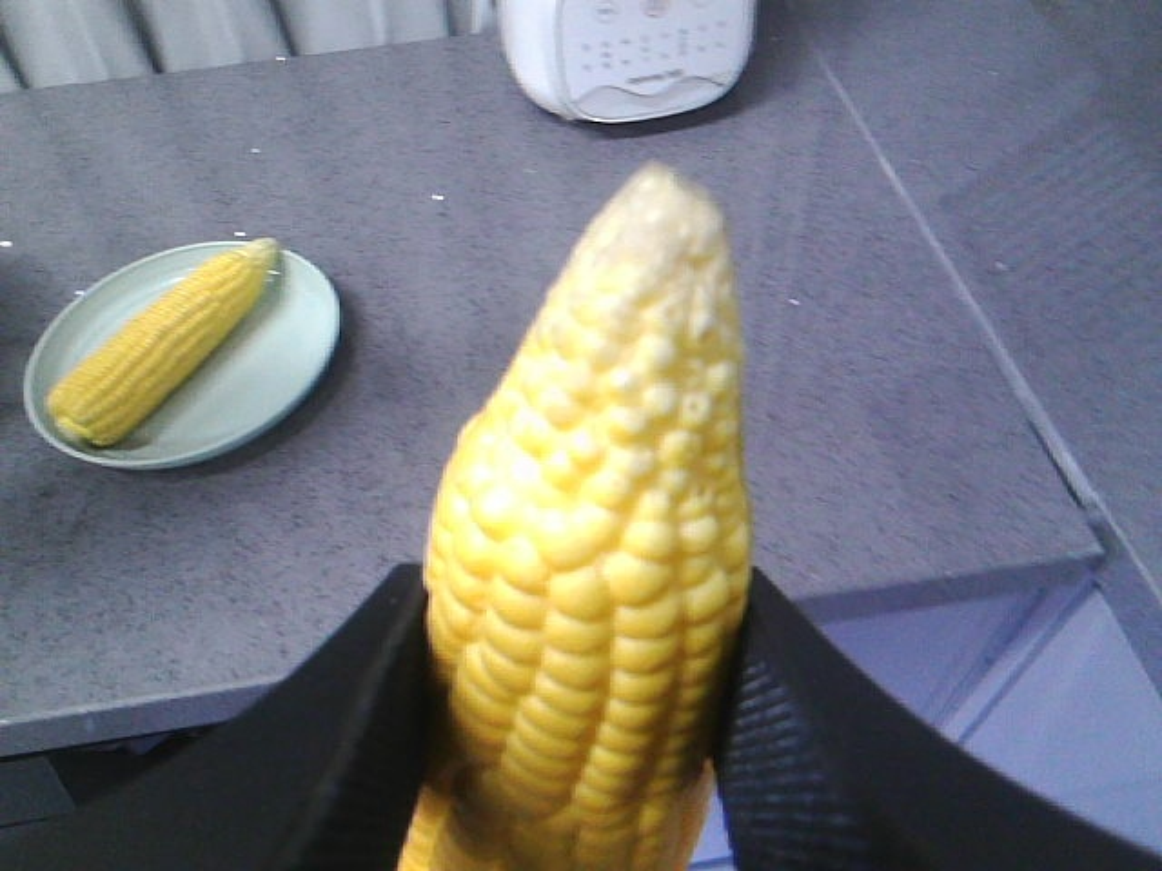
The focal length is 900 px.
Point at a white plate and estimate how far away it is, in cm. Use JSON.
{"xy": [273, 358], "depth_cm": 61.8}
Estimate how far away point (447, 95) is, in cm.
85.0
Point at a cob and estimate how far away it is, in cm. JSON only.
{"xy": [587, 563], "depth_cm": 9.2}
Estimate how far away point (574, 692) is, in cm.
9.6
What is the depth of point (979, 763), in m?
0.07
